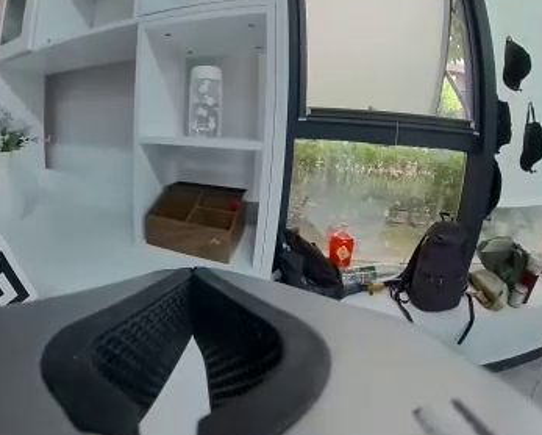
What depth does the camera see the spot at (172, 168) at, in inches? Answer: 22.7 inches
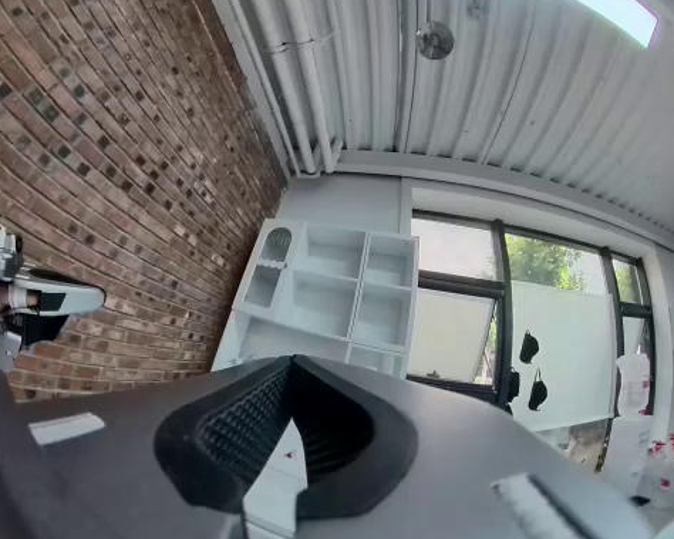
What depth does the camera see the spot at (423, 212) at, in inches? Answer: 82.0 inches
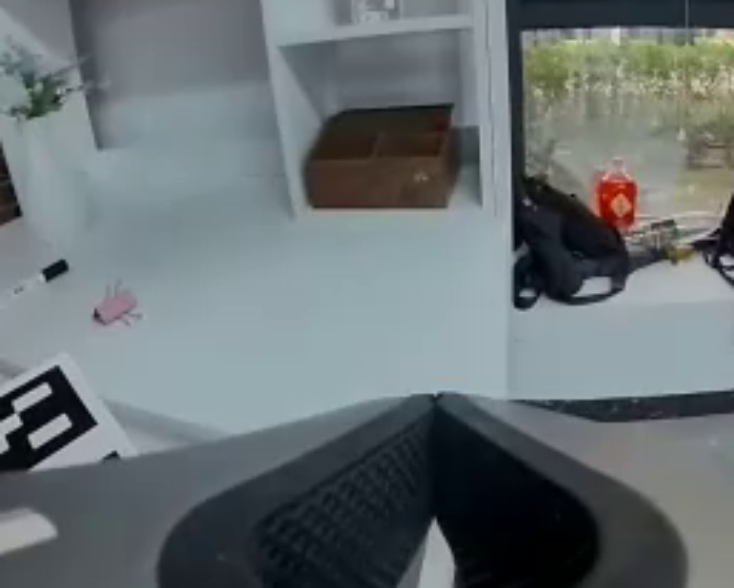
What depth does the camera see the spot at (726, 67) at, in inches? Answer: 33.1 inches
